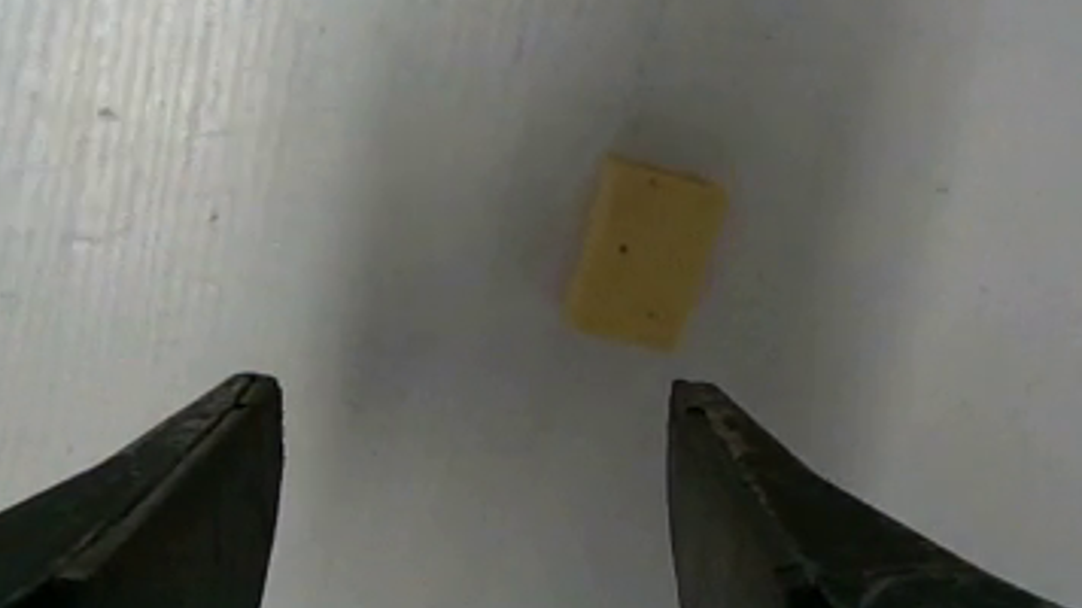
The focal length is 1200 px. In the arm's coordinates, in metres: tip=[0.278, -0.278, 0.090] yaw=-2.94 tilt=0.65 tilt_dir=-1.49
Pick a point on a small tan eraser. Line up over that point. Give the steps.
Small tan eraser: pixel (651, 217)
Going straight down, the gripper lands at: (449, 261)
Gap right in the image ≈ 0.037 m
Gap up in the image ≈ 0.011 m
Image right, in the arm's axes = (cos(yaw), sin(yaw)) = (cos(-2.94), sin(-2.94)) = (-0.980, -0.200)
Image up, in the arm's axes = (-sin(yaw), cos(yaw)) = (0.200, -0.980)
Move = gap right × image right + gap up × image up = 0.037 × (-0.980, -0.200) + 0.011 × (0.200, -0.980) = (-0.034, -0.018) m
Goal = tip + move = (0.278, -0.278) + (-0.034, -0.018) = (0.244, -0.296) m
Length of the move = √((-0.034)² + (-0.018)²) = 0.038 m
Lined up already (within 0.02 m)? 0.038 ≥ 0.02, so no
